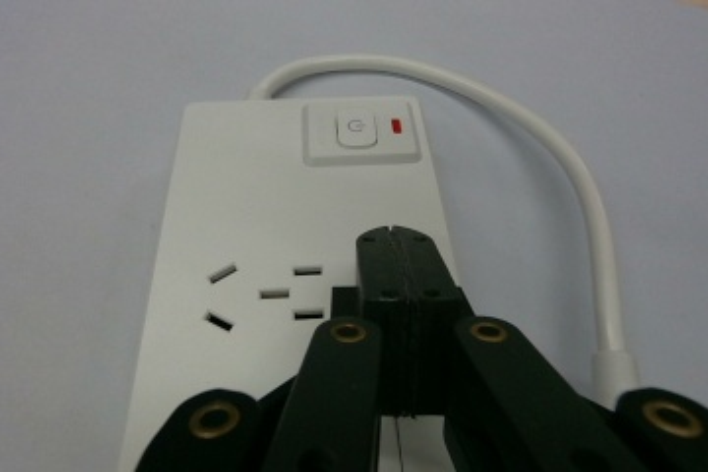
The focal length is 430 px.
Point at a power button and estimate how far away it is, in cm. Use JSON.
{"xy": [354, 118], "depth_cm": 14.9}
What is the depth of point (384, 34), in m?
0.220
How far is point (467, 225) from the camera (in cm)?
16.0
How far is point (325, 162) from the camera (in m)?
0.140
